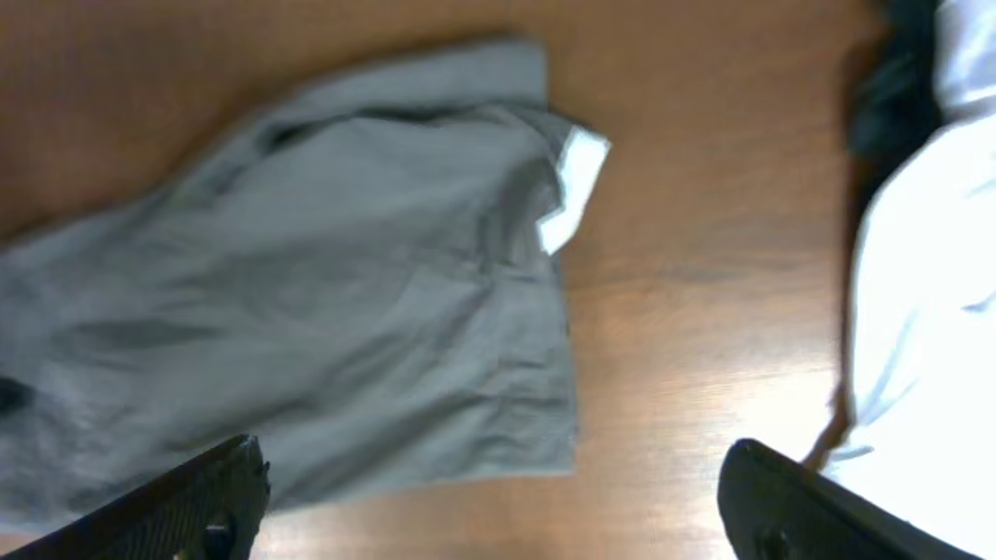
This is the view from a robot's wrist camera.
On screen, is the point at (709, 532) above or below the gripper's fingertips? below
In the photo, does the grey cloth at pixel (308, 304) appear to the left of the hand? yes
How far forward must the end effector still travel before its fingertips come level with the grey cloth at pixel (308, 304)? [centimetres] ~28.3 cm
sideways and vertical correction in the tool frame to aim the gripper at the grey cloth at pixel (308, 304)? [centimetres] left: 14.8 cm, then down: 11.4 cm
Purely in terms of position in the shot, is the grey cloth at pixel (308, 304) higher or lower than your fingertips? higher
